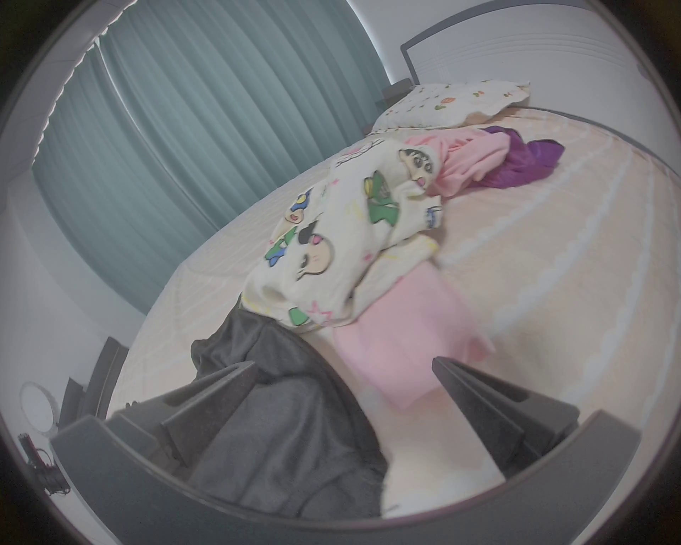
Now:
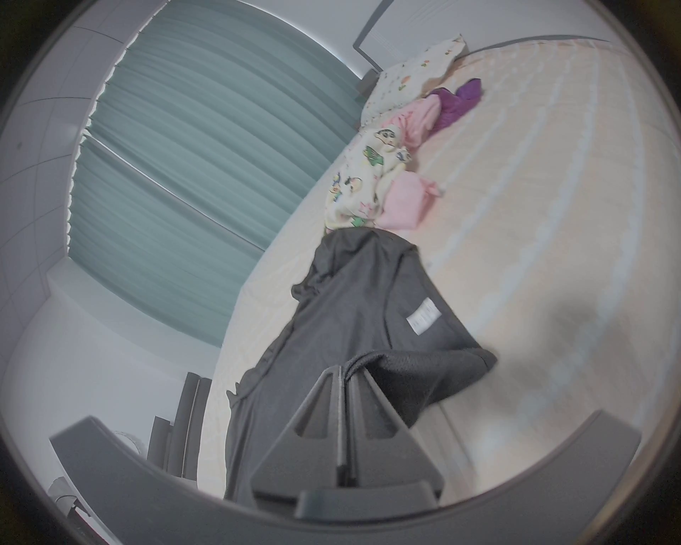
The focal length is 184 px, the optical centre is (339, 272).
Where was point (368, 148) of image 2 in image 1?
[377, 176]
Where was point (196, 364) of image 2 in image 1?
[120, 330]
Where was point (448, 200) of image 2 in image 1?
hidden
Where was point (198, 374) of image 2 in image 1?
[119, 341]
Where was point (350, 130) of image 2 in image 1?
[357, 132]
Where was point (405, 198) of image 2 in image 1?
[413, 345]
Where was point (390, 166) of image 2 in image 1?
[406, 234]
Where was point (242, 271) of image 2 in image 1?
[189, 243]
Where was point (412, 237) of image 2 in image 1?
[392, 424]
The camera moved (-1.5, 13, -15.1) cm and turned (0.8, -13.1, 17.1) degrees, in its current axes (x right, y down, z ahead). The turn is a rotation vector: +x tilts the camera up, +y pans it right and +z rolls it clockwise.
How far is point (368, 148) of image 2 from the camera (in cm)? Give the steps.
Match in image 1: (377, 176)
Lens distortion: too large to triangulate
Depth by eye ~ 27.7 cm
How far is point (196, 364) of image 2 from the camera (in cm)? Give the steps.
Match in image 1: (120, 330)
Lens distortion: too large to triangulate
Depth by eye ~ 176.9 cm
